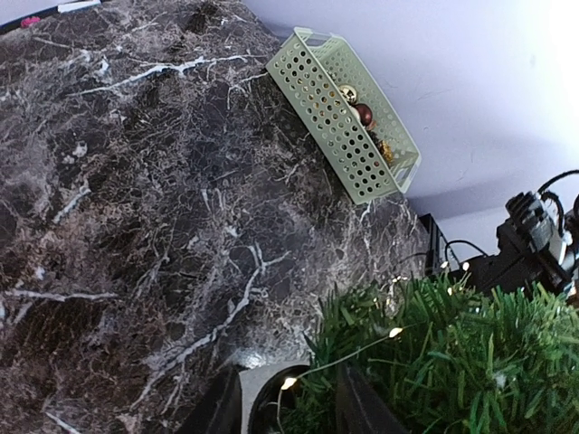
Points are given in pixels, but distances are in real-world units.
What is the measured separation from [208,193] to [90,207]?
119mm

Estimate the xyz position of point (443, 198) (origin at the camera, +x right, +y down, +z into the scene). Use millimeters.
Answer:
(396, -48, 690)

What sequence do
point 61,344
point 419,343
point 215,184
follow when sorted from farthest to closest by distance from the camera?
point 215,184 → point 61,344 → point 419,343

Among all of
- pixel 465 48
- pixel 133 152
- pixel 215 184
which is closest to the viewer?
pixel 133 152

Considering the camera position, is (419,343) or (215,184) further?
(215,184)

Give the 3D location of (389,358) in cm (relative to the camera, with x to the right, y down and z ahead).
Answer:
(4.2, 5.4, 10.7)

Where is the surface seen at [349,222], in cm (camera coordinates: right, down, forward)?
(10.1, 0.7, 45.6)

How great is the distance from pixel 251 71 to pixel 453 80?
1.322ft

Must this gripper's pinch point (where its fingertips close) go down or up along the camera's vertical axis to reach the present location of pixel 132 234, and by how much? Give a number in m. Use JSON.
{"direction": "up", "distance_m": 0.041}

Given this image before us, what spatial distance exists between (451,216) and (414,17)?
0.482 meters

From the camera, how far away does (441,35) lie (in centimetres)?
46.8

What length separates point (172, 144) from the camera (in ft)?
0.956

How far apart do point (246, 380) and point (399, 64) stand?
1.979 ft

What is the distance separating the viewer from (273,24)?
582 mm

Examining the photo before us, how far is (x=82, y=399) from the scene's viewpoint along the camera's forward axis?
161 millimetres

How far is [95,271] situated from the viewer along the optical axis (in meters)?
0.204

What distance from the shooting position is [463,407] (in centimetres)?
7.1

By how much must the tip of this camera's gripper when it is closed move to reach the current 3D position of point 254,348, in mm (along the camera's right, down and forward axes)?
(-28, 69, 182)

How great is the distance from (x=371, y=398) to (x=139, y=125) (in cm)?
29.3

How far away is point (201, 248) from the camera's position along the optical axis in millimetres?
276

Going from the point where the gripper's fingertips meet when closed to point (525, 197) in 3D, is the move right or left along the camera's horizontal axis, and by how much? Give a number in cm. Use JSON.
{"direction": "right", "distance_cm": 18.5}

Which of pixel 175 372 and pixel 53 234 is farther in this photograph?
pixel 175 372

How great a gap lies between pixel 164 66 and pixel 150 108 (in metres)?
0.072

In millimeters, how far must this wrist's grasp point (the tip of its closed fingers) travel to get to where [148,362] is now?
165

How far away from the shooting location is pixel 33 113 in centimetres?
19.8

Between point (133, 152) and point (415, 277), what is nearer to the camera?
point (133, 152)

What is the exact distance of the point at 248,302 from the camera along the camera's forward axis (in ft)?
0.947
